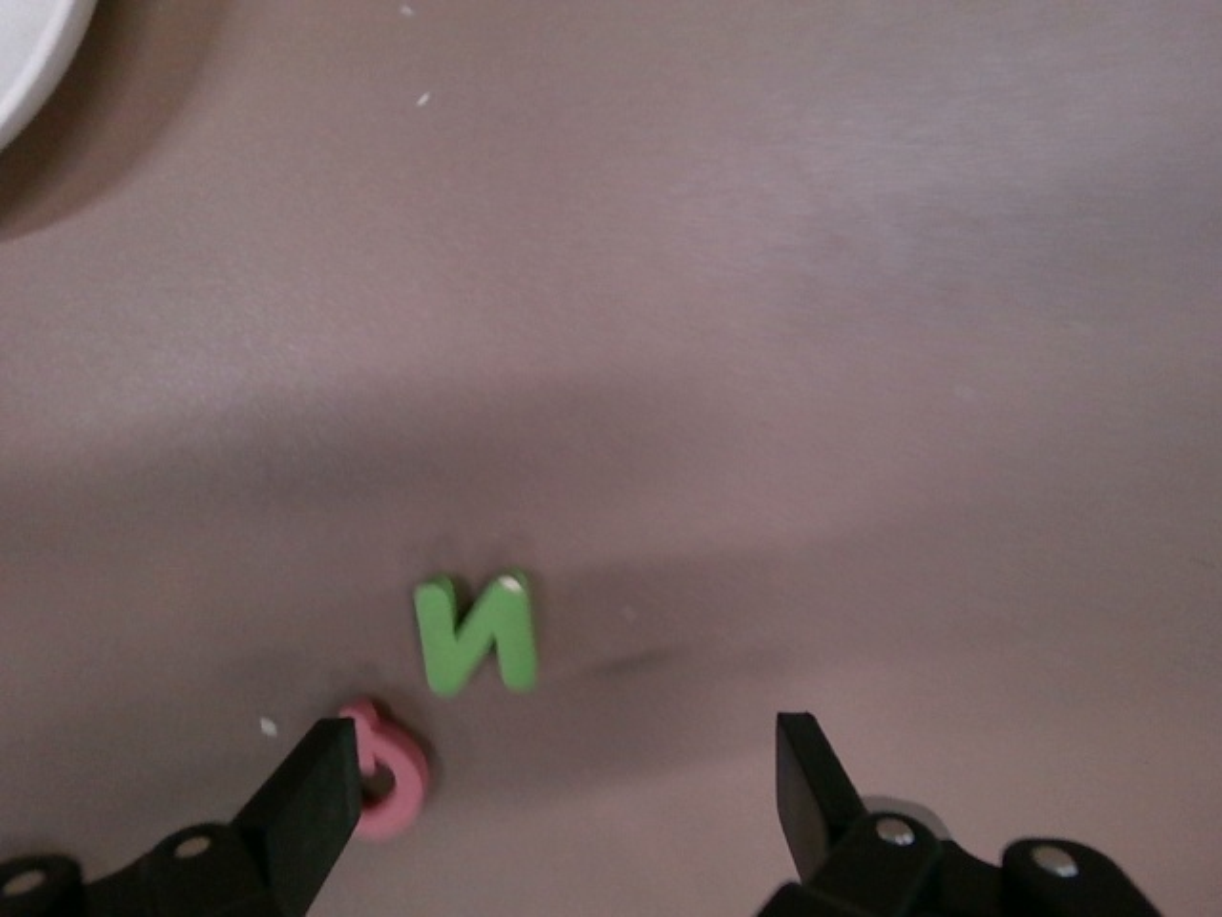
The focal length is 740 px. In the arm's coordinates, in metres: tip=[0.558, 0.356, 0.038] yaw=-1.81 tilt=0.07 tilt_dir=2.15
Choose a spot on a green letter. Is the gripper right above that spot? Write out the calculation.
Green letter: at (499, 621)
Spot straight below the gripper: (582, 651)
Error right in the picture: about -0.022 m
Error up in the picture: about 0.012 m
Picture right, in the arm's axes = (cos(yaw), sin(yaw)) = (cos(-1.81), sin(-1.81)) = (-0.237, -0.972)
Picture up, in the arm's axes = (-sin(yaw), cos(yaw)) = (0.972, -0.237)
Move = error right * picture right + error up * picture up = -0.022 * (-0.237, -0.972) + 0.012 * (0.972, -0.237) = (0.017, 0.019) m
New position = tip + move = (0.558, 0.356) + (0.017, 0.019) = (0.575, 0.375) m
Length of the move = sqrt(0.017^2 + 0.019^2) = 0.025 m
Lined up (within 0.02 m)? 0.025 >= 0.02, so no
